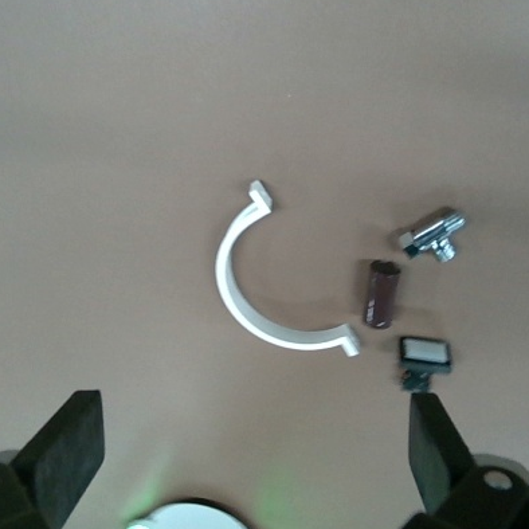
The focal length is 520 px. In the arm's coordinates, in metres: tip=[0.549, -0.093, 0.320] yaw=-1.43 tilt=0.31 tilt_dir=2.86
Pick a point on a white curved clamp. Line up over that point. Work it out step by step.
White curved clamp: at (304, 340)
Going straight down, the gripper lands at: (323, 162)
Error right in the picture ≈ -0.018 m
Error up in the picture ≈ -0.182 m
Picture right, in the arm's axes = (cos(yaw), sin(yaw)) = (cos(-1.43), sin(-1.43)) = (0.140, -0.990)
Picture up, in the arm's axes = (-sin(yaw), cos(yaw)) = (0.990, 0.140)
Move = error right × picture right + error up × picture up = -0.018 × (0.140, -0.990) + (-0.182) × (0.990, 0.140) = (-0.183, -0.008) m
New position = tip + move = (0.549, -0.093) + (-0.183, -0.008) = (0.366, -0.101) m
Distance to move = √((-0.183)² + (-0.008)²) = 0.183 m
Lined up before moving (within 0.02 m)? 0.183 ≥ 0.02, so no
